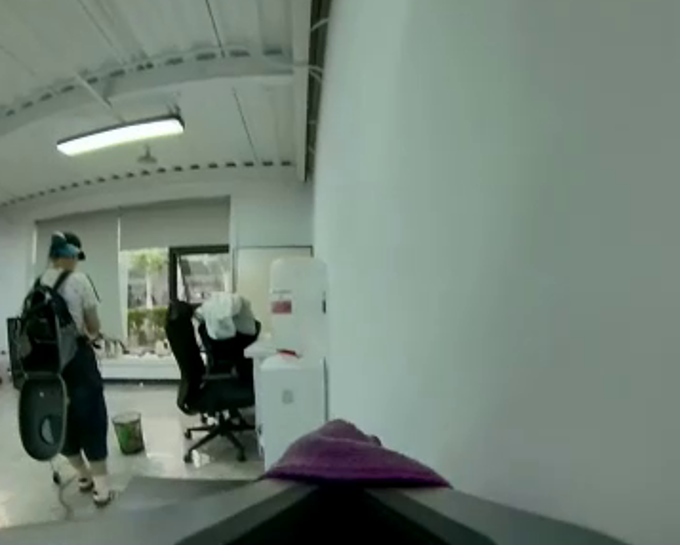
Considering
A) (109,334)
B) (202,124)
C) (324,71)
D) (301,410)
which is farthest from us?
(109,334)

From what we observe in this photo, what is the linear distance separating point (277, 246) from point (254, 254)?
0.905 ft

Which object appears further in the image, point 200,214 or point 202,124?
point 200,214

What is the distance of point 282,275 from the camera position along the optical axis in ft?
4.131

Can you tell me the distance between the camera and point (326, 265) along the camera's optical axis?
4.120 ft

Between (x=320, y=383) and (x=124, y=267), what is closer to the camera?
(x=320, y=383)

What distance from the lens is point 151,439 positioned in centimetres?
196.3

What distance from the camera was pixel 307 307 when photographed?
1236 millimetres

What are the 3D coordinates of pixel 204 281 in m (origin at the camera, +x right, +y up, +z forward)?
(-1.861, -0.073, 3.833)

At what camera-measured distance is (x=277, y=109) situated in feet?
8.306

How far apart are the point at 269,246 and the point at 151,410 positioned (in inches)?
87.61

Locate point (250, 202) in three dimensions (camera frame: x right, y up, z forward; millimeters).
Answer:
(-1150, 917, 3728)

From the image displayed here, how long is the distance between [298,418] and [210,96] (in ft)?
8.393

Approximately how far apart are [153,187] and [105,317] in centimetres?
203.0

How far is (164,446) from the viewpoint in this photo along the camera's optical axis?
73.36 inches

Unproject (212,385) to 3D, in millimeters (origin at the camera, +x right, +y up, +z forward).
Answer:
(-928, -779, 1866)

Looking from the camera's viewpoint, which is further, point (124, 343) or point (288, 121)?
point (124, 343)

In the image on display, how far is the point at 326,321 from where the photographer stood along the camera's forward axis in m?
1.238

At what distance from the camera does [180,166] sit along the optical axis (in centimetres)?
348.2

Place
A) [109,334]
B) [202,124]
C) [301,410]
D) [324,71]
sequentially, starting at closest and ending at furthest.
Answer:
[301,410] → [324,71] → [202,124] → [109,334]

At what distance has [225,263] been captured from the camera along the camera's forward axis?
384.5 cm

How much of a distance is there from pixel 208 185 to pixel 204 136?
0.928 meters

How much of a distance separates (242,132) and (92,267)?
3.108 m
